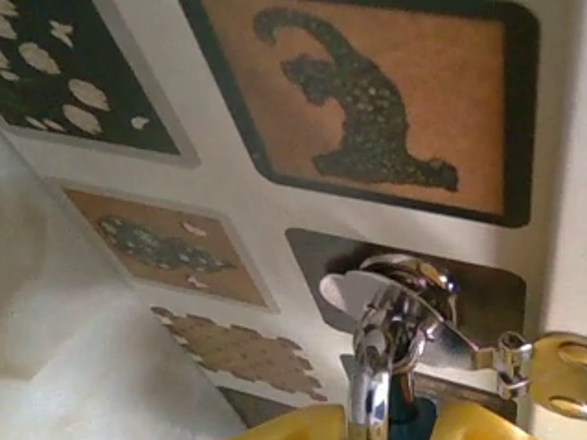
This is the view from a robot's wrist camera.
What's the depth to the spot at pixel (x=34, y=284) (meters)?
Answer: Looks like 0.107 meters.
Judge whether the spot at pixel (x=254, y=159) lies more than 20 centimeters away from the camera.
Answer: No
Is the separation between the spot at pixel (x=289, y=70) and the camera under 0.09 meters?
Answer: Yes
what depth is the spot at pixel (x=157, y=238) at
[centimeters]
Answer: Its depth is about 10.5 centimeters.
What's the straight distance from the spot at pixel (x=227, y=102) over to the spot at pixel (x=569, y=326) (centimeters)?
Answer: Around 4.3 centimeters.
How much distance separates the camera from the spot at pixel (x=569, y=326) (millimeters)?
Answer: It's roughly 77 millimeters from the lens.
